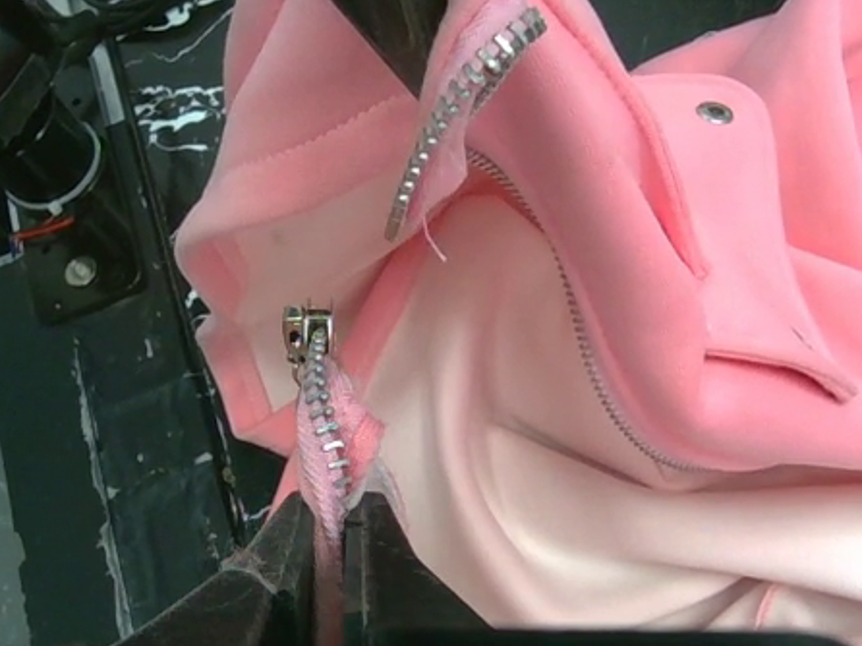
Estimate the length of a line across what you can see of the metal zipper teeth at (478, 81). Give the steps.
Actual span: about 3.2 cm
Opposite edges: (393, 200), (530, 9)
Span in pixels = sqrt((530 - 393)^2 + (200 - 9)^2) = 235 px
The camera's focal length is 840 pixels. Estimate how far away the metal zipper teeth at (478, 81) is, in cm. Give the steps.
Depth = focal length * actual span / span in pixels = 840 * 3.2 / 235 = 11.4 cm
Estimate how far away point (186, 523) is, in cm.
43.9
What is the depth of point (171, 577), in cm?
43.1
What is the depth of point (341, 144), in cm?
16.5
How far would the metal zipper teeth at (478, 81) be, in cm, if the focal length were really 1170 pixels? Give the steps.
Depth = focal length * actual span / span in pixels = 1170 * 3.2 / 235 = 15.9 cm
